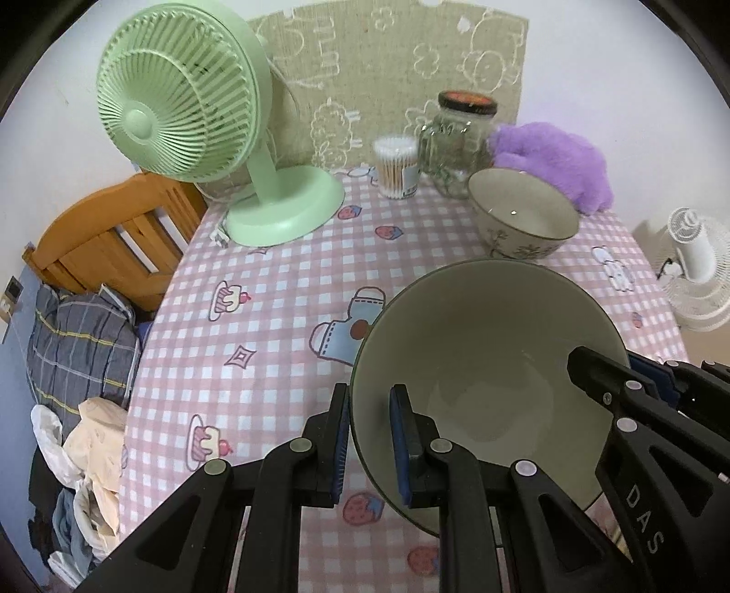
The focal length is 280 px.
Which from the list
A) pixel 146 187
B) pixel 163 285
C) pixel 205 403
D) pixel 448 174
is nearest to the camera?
pixel 205 403

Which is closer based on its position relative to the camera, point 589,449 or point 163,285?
point 589,449

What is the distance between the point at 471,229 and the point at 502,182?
7.0cm

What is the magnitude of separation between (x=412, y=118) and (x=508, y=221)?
0.215 meters

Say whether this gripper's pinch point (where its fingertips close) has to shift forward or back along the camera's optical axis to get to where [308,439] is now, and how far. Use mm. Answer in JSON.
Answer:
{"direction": "back", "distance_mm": 51}

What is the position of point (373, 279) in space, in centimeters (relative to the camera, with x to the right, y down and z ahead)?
(0.5, -3.9, 28.0)

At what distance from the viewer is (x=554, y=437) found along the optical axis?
4.45 inches

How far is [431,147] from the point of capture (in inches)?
11.36

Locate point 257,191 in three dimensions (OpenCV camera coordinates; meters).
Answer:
(-0.147, -0.168, 0.324)

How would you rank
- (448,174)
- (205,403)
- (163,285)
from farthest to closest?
(163,285)
(448,174)
(205,403)

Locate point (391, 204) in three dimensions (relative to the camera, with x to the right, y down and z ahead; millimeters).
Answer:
(30, -149, 342)

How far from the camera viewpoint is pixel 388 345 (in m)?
0.123

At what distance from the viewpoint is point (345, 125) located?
13.61 inches

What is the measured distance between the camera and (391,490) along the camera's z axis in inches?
3.32

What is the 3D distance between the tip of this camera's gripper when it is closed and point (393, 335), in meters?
0.030

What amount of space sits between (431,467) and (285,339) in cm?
20.5

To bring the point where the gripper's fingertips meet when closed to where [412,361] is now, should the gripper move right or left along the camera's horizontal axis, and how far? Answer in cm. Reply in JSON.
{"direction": "right", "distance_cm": 2.1}

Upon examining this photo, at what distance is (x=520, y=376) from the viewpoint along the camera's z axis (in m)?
0.139

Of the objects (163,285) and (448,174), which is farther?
(163,285)

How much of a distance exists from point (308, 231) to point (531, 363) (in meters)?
0.282

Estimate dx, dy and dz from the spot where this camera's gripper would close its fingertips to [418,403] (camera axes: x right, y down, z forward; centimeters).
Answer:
(2.6, 0.9, 0.9)

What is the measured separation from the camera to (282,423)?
212 millimetres

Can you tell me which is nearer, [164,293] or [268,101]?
[268,101]

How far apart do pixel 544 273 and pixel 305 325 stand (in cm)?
20.5

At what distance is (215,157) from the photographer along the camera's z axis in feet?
0.634

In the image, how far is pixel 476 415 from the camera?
0.468 feet

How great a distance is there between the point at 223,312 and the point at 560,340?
301 mm
